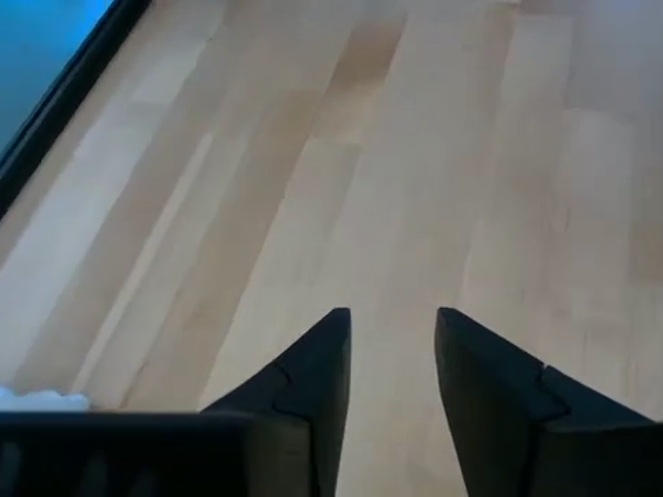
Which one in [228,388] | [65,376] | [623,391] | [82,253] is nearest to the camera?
[623,391]

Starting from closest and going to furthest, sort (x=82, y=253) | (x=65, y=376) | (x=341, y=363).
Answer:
(x=341, y=363) → (x=65, y=376) → (x=82, y=253)

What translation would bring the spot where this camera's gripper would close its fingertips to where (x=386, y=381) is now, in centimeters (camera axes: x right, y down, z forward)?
(1.7, 5.9, 15.4)

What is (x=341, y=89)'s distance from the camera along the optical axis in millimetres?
383

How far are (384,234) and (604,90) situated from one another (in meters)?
0.202

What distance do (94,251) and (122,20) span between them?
0.273m

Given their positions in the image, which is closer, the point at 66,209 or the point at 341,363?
the point at 341,363

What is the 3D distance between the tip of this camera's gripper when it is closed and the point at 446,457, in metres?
0.166

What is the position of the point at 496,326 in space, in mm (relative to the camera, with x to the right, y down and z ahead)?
(100, 47, 264)

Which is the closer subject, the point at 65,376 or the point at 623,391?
the point at 623,391

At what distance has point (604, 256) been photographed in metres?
0.269

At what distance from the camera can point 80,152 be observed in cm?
41.3

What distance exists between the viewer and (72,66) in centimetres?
44.5

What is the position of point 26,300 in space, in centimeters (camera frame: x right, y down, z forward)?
(-23.0, 3.9, 34.8)

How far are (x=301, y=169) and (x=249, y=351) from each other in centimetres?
14.5

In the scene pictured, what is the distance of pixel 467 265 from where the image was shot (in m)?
0.286

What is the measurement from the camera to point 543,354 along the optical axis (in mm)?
251

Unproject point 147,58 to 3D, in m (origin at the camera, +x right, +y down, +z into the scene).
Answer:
(-0.185, -0.191, 0.459)

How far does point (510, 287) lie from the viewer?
0.895 ft

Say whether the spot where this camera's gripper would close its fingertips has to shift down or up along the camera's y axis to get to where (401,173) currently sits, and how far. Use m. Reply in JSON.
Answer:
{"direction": "up", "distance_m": 0.076}

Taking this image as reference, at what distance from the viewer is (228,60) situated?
43.1 centimetres

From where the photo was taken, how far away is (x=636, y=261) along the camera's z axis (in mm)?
263

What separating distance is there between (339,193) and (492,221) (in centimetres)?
11.1

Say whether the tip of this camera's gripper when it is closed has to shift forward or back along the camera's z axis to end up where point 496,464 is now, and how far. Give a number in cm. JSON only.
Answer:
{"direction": "back", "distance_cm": 3.8}

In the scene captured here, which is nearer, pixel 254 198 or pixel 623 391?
pixel 623 391

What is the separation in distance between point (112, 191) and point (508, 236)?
0.316 metres

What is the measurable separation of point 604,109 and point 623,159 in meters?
0.046
